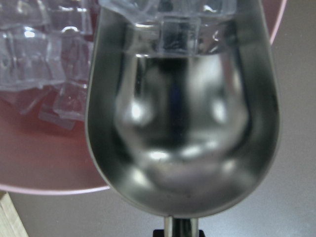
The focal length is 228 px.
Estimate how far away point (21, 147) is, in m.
0.15
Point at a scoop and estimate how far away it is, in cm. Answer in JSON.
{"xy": [183, 147], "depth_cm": 13.0}
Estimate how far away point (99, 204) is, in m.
0.26
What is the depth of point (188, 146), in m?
0.13
